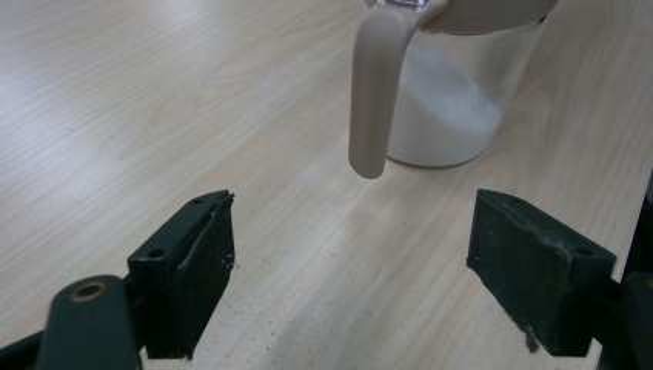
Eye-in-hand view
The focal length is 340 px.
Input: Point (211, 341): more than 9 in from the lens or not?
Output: No.
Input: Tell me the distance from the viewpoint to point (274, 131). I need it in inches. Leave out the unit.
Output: 8.2
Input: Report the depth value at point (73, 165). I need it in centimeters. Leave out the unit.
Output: 19.8
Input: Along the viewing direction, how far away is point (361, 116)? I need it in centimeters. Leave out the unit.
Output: 12.8
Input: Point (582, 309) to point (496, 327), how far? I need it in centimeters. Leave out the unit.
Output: 7.6
